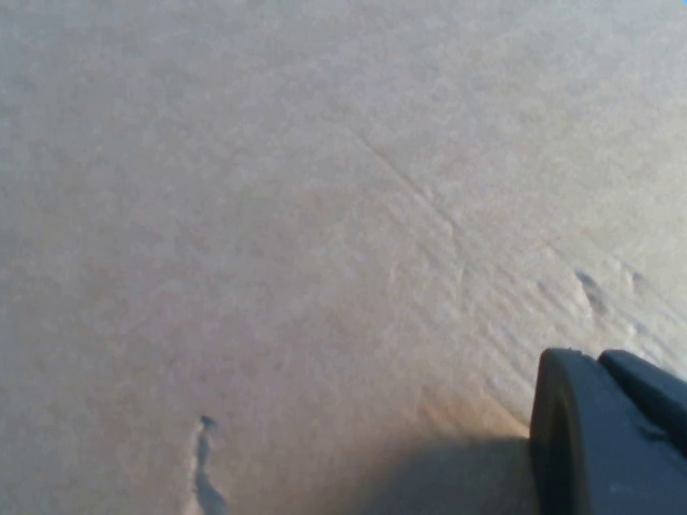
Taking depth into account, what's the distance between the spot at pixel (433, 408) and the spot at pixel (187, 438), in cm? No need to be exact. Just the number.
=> 5
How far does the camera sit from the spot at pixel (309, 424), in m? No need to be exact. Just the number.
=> 0.12
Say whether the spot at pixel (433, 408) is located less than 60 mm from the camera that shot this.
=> no
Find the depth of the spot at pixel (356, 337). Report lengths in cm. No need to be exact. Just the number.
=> 13
